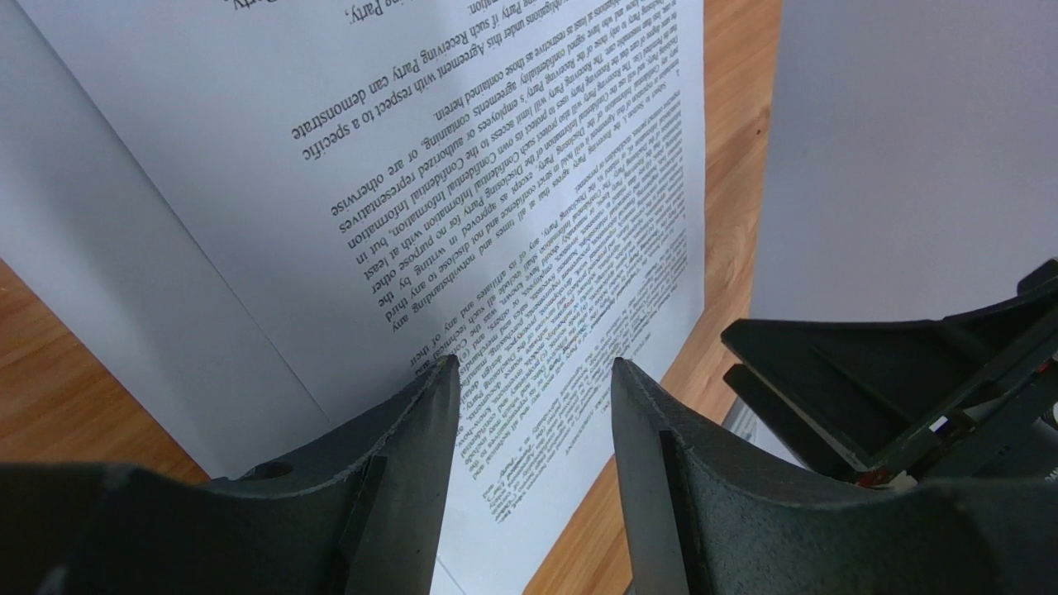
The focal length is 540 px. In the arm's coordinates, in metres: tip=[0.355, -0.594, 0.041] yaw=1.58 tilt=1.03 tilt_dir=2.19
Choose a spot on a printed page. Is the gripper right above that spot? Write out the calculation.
Printed page: at (522, 211)
Where the gripper would land: (480, 351)
Error right in the picture ≈ 0.017 m
Error up in the picture ≈ 0.040 m
Picture right, in the arm's axes = (cos(yaw), sin(yaw)) = (cos(1.58), sin(1.58)) = (-0.009, 1.000)
Picture up, in the arm's axes = (-sin(yaw), cos(yaw)) = (-1.000, -0.009)
Move = error right * picture right + error up * picture up = 0.017 * (-0.009, 1.000) + 0.040 * (-1.000, -0.009) = (-0.040, 0.017) m
Goal = tip + move = (0.355, -0.594) + (-0.040, 0.017) = (0.315, -0.577) m
Distance to move = sqrt((-0.040)^2 + 0.017^2) = 0.043 m
Lined up (within 0.02 m)? 0.043 >= 0.02, so no
